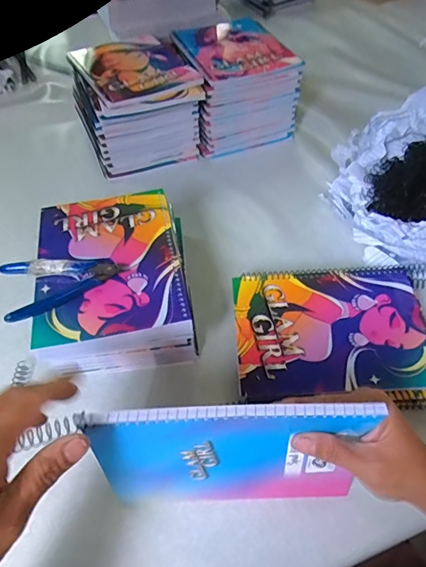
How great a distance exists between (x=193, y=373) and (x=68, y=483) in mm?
153

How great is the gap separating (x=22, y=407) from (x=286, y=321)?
280 mm

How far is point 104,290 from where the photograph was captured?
41.7 cm

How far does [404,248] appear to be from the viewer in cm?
48.4

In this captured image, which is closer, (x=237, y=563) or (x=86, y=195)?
(x=237, y=563)

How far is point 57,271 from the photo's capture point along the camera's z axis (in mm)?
422

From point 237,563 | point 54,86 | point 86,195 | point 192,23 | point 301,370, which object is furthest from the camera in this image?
point 54,86

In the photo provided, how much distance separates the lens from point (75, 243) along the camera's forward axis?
1.506ft

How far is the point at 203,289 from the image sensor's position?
517 mm

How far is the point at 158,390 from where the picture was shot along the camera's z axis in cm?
43.9

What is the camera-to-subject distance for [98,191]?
65.3 cm

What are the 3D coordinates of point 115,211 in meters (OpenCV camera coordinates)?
(-0.113, -0.083, 0.489)

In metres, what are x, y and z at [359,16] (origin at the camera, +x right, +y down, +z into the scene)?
(0.361, -0.659, 1.041)

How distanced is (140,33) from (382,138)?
1.521ft

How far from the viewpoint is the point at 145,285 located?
419 mm

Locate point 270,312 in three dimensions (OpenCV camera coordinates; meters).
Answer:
(0.062, 0.032, 0.453)

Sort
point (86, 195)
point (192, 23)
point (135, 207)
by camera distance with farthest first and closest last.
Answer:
point (192, 23) > point (86, 195) > point (135, 207)

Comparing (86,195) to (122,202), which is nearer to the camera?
(122,202)

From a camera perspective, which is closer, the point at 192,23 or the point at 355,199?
the point at 355,199

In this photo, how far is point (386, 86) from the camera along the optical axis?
0.79m

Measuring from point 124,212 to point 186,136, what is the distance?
9.40 inches

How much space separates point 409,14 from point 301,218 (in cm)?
75.6

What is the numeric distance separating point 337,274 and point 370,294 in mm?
43
